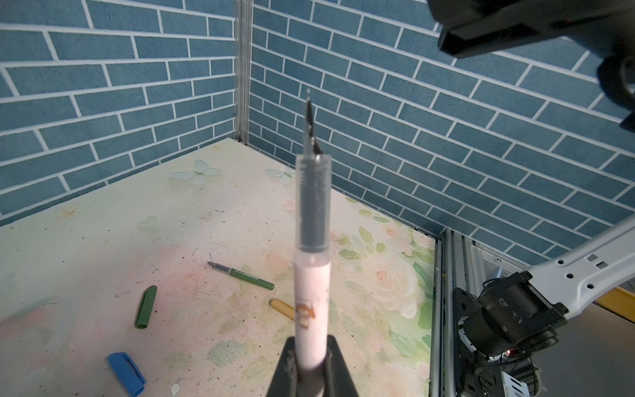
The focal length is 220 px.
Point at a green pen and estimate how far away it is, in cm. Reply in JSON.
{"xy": [246, 277], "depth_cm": 39.3}
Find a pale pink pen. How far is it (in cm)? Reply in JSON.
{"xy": [312, 295], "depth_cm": 7.2}
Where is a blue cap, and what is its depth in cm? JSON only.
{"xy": [126, 367], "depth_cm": 27.2}
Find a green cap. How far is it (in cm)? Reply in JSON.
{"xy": [145, 307], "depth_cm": 32.2}
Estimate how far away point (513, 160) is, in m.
0.503
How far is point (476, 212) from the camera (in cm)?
59.2
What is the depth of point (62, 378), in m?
0.257
